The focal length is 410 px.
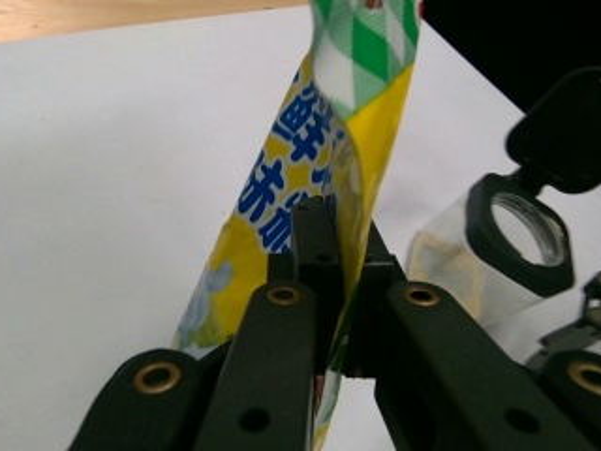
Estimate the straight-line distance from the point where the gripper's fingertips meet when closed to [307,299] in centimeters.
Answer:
4.1

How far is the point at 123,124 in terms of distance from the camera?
0.281 meters

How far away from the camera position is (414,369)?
6.3cm

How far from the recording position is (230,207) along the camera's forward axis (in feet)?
0.923

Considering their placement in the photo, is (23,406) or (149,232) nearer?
(23,406)

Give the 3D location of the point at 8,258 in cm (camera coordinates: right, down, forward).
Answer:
(-15.2, 1.7, 20.5)

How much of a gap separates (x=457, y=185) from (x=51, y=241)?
353mm

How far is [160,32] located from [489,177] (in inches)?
11.53

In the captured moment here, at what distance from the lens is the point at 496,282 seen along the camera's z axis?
265 mm

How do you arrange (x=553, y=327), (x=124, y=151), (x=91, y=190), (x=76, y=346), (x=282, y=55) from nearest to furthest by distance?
(x=76, y=346) → (x=91, y=190) → (x=124, y=151) → (x=553, y=327) → (x=282, y=55)

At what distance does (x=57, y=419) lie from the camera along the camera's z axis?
0.179 m

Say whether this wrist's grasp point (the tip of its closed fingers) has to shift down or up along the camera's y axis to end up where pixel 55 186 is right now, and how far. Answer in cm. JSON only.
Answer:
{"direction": "up", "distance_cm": 2.5}

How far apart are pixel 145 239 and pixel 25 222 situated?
6.4cm

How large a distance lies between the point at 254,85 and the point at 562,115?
0.238m

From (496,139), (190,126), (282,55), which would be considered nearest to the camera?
(190,126)

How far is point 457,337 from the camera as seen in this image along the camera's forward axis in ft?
0.208

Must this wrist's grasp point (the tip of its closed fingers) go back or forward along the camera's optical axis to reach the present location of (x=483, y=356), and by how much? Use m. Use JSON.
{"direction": "back", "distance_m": 0.053}

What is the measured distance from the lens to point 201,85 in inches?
13.21

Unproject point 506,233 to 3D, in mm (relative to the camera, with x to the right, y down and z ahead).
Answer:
(141, 6, 285)

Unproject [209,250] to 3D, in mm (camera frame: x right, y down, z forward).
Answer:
(-58, 16, 257)

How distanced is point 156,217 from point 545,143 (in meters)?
0.263

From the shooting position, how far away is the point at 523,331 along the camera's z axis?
33.9cm

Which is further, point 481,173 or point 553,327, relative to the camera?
point 481,173

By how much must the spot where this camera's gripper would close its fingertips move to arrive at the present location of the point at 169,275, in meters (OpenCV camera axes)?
(-0.083, 0.027, 0.126)

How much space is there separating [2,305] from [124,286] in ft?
0.187

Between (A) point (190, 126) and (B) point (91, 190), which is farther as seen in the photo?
(A) point (190, 126)

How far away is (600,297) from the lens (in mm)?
235
